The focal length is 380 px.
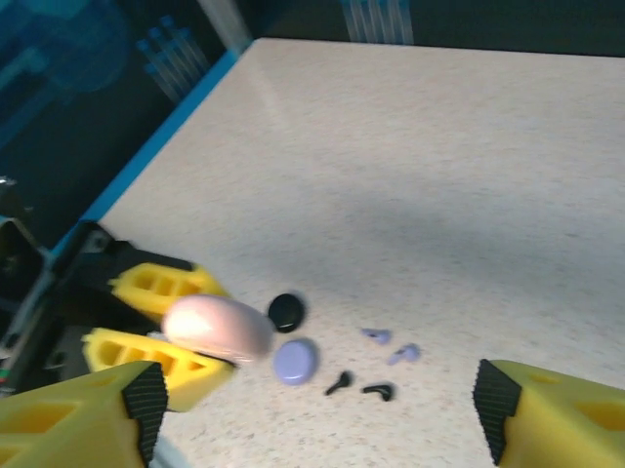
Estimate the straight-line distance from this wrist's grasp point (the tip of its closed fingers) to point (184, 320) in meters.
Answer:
0.088

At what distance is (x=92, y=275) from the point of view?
0.610ft

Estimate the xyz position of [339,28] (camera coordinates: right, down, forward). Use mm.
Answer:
(48, -399, 724)

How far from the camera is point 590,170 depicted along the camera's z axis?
0.436 meters

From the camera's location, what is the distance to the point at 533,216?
43.1cm

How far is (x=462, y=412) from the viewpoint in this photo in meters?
0.357

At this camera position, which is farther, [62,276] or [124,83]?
[124,83]

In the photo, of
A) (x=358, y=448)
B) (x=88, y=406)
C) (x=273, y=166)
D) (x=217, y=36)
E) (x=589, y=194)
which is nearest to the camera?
(x=88, y=406)

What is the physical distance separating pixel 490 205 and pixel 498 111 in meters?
0.157

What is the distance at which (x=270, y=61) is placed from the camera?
796 mm

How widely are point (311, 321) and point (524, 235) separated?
263mm

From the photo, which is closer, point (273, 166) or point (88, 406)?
point (88, 406)

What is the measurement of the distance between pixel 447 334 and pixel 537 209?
18.1 cm

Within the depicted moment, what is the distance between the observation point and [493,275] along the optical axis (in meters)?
0.413

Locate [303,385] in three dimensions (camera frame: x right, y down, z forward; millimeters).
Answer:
(-12, 164, 423)

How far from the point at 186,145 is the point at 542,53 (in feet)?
2.036

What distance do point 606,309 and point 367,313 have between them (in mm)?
232

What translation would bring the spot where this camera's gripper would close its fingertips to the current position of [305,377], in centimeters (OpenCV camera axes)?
(-1.1, 11.7, 32.0)

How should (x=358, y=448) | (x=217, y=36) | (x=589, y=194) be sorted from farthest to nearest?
(x=217, y=36) > (x=589, y=194) > (x=358, y=448)

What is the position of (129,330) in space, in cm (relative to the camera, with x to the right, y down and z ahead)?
(-10.0, 5.0, 20.7)

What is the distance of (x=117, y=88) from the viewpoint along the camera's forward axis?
0.742m

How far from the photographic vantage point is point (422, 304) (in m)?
0.424

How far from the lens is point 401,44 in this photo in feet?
2.210

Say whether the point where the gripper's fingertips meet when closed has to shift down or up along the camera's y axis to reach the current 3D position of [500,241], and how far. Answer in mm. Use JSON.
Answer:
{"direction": "up", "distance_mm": 31}

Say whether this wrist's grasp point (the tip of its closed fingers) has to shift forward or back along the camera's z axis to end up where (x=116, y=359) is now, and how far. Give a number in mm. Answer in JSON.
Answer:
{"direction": "forward", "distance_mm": 78}

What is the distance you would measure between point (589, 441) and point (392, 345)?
368 mm

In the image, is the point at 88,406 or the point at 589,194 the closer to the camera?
the point at 88,406
